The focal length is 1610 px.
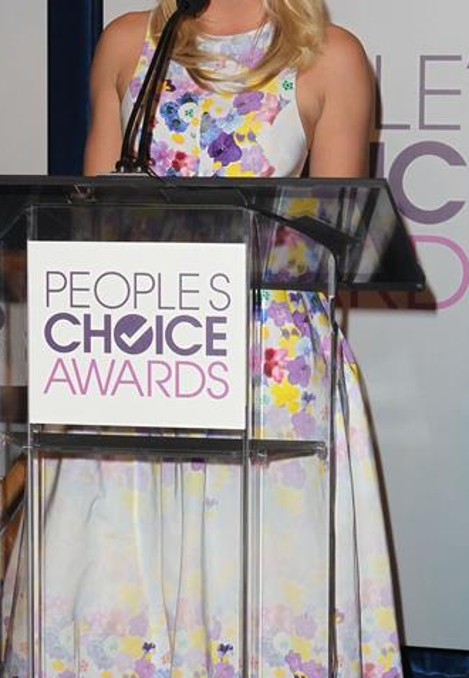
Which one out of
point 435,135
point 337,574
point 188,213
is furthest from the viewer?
point 435,135

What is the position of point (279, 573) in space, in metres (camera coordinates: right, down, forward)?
(0.06, 0.30, 2.07)

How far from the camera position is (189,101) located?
2626 mm

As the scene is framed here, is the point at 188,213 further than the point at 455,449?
No

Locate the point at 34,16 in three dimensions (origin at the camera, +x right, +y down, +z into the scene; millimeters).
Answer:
(-555, -896, 4513)

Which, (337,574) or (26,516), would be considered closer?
(26,516)

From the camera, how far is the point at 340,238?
78.6 inches

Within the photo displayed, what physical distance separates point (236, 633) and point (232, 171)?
85 centimetres

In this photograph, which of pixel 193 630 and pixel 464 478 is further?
pixel 464 478

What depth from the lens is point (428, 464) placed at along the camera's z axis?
4277 millimetres

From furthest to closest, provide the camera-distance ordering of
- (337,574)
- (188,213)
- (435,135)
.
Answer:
(435,135) > (337,574) > (188,213)

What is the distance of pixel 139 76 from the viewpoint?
2695 millimetres

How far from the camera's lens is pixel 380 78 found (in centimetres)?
428

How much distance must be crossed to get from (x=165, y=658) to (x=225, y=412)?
0.48m

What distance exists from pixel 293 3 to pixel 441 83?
5.49 ft

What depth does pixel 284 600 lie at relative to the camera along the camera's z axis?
2.09 metres

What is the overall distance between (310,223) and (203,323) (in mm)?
212

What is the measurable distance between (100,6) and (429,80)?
0.94m

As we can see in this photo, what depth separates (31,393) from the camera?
6.06ft

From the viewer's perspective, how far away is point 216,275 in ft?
5.92

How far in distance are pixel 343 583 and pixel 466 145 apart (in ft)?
6.85

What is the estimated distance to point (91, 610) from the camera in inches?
81.4

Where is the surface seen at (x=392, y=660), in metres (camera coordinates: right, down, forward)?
(0.25, 0.51, 2.54)
